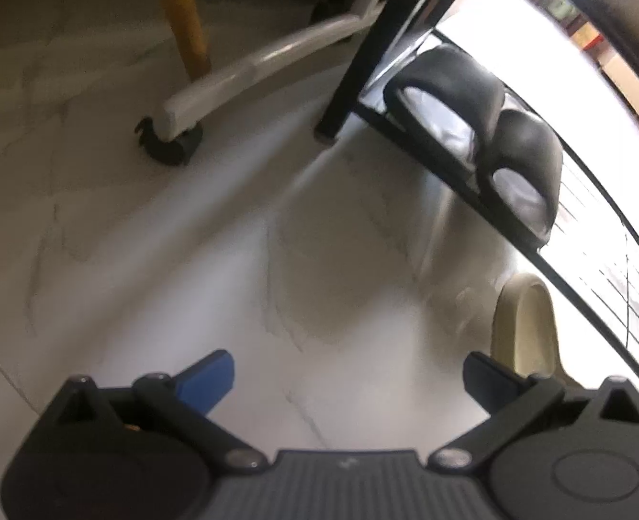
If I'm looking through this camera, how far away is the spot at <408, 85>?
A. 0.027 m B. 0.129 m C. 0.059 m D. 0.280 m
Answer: D
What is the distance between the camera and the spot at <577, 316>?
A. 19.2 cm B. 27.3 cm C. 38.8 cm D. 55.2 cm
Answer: C
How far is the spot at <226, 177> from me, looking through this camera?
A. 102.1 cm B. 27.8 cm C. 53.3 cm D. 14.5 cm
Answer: B
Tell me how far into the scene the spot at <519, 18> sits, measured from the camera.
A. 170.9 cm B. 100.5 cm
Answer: B
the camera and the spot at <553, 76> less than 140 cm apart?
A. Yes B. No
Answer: A
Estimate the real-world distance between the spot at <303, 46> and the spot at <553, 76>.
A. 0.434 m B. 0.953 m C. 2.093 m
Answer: B
